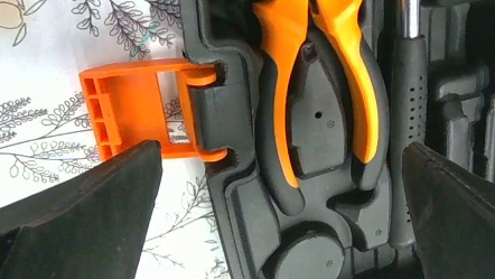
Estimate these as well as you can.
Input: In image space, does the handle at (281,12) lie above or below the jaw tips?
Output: above
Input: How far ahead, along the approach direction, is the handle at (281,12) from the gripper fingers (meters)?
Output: roughly 0.038 meters
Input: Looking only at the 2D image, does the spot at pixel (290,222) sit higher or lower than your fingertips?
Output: lower
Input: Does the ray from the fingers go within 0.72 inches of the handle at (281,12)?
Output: nope
